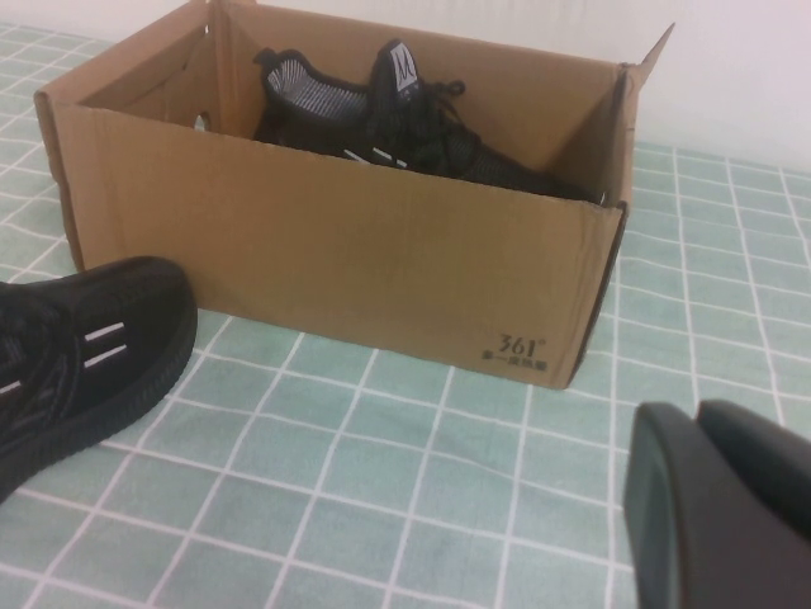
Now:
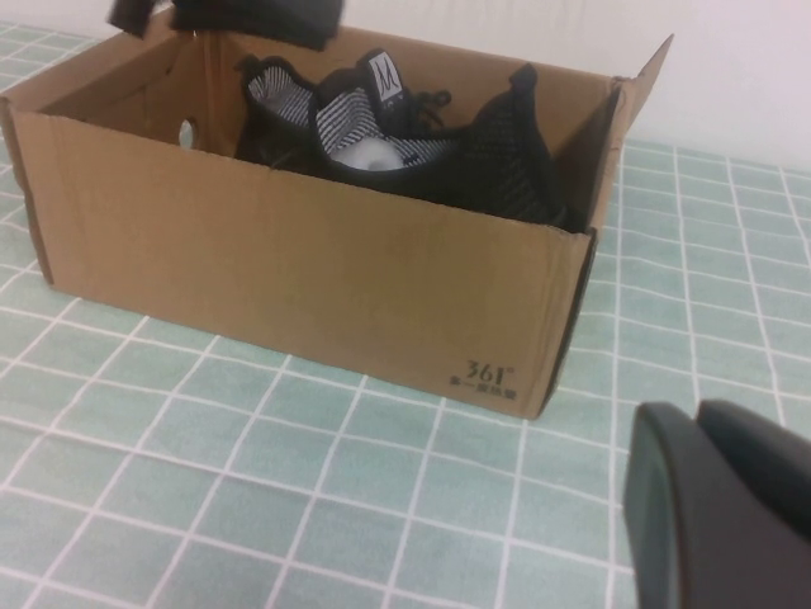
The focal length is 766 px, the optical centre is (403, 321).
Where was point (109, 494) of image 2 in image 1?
[110, 493]
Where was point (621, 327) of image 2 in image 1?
[620, 328]
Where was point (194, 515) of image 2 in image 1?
[195, 514]
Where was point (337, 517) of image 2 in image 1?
[338, 516]
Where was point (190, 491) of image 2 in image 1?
[191, 490]
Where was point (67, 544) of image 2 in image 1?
[69, 543]
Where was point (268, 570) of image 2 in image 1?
[268, 569]
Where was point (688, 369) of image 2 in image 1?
[687, 370]
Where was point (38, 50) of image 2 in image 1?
[39, 51]
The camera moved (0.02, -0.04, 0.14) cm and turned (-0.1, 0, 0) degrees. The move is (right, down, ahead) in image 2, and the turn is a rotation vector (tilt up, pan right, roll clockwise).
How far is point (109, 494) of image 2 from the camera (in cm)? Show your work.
Match in image 1: (110, 493)
Lens distortion: small
With the camera's turn undone = (110, 493) rotated by (0.1, 0, 0) degrees = (110, 492)
Disparity in y = 492 - 494 = -2 px, too small to triangulate
Depth ≈ 35.4 cm
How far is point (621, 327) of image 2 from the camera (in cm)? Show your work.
Match in image 1: (620, 328)
Lens distortion: small
With the camera's turn undone = (620, 328) rotated by (0.1, 0, 0) degrees = (620, 327)
Disparity in x = 620 - 621 = -1 px, too small to triangulate
Depth ≈ 48.4 cm
